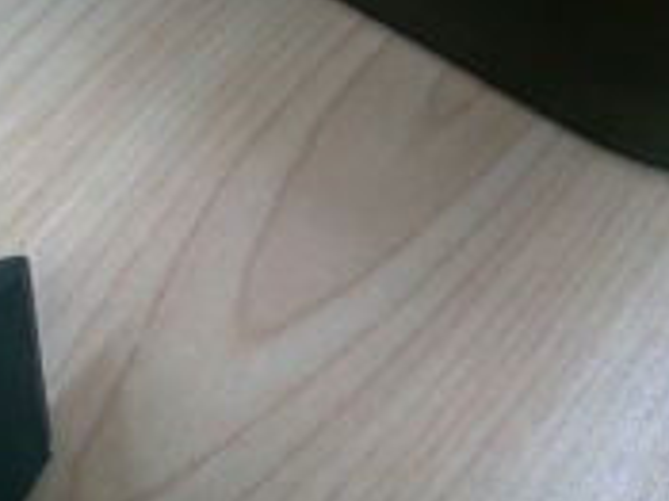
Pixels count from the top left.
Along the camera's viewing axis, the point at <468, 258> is 10.4 cm out.
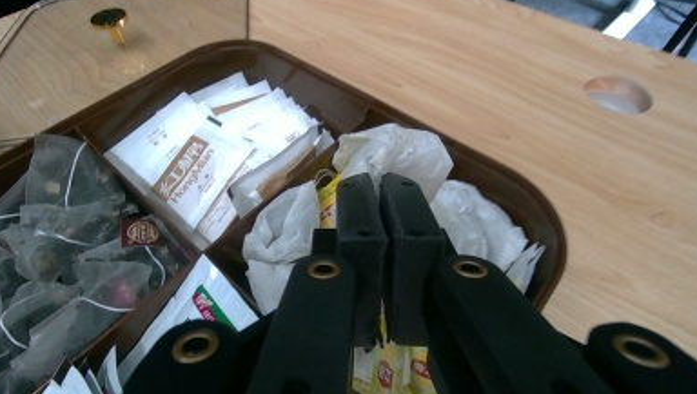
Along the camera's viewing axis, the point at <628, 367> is 5.4 cm out.
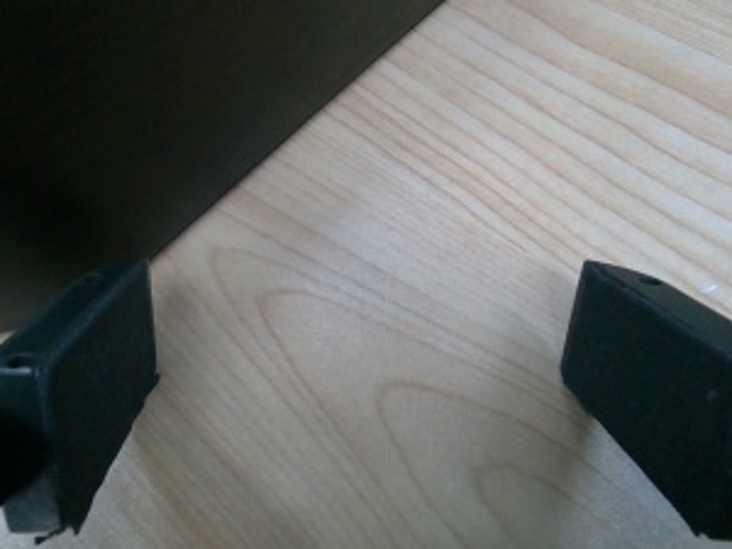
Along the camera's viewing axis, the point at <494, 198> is 12.4 cm out.
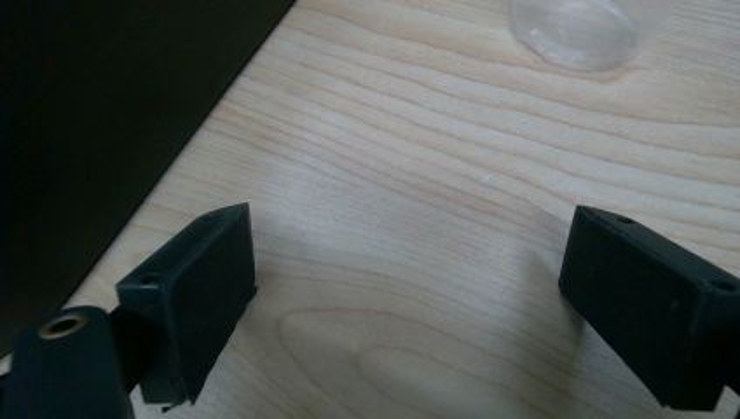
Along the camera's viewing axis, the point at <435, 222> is 10.9 cm out.
